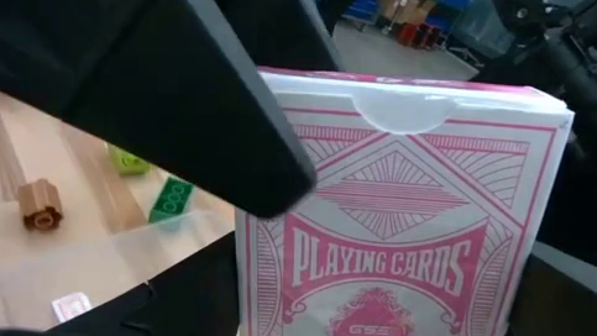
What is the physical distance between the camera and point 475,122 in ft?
0.245

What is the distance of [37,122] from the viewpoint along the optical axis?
0.518m

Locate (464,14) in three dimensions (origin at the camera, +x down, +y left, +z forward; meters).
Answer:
(-1.758, -1.892, 4.439)

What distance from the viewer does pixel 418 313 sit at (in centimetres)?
9.1

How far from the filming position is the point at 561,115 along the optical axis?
0.240 ft

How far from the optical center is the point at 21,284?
345 millimetres

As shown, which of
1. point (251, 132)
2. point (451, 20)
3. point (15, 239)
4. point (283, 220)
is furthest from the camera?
point (451, 20)

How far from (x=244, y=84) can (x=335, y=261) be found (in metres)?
0.045

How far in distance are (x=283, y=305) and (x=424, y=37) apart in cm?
491.3

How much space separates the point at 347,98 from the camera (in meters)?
0.076

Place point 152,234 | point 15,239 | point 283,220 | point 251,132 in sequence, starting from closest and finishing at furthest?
1. point 251,132
2. point 283,220
3. point 15,239
4. point 152,234

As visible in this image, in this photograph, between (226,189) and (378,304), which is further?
(378,304)

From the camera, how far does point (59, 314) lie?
0.262 meters

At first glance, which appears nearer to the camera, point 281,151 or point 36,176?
point 281,151

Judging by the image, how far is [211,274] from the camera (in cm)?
8.2

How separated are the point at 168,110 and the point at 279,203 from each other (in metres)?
0.022

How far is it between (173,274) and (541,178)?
76 millimetres

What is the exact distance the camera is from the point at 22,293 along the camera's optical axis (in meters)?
0.340

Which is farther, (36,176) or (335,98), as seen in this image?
(36,176)

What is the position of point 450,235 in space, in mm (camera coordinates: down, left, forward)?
(15, -33, 83)

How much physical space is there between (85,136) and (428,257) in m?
0.533

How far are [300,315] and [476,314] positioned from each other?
0.042 metres

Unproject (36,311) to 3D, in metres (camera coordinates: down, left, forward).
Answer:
(0.114, 0.205, 0.331)
